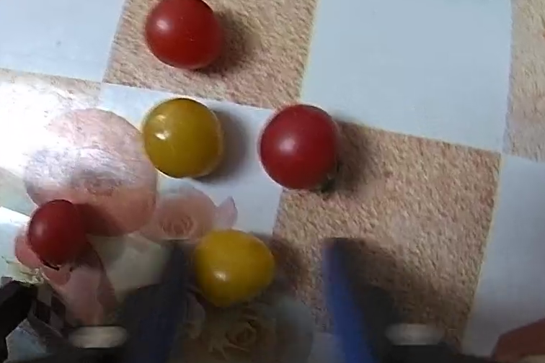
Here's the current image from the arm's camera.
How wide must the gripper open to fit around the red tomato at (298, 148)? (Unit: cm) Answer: Somewhere near 2.1 centimeters.
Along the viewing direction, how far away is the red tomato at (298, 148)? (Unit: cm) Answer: Maybe 11.2 centimeters.
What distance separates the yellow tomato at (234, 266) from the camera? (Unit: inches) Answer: 4.4 inches.
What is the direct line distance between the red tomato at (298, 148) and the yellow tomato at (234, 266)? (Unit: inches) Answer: Just about 1.4 inches.
